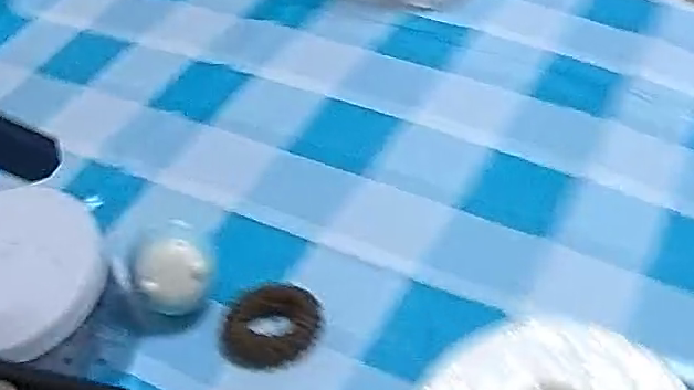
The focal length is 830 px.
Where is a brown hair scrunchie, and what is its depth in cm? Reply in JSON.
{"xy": [249, 348], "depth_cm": 37.9}
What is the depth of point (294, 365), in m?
0.382
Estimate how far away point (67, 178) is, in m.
0.460
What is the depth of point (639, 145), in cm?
48.3
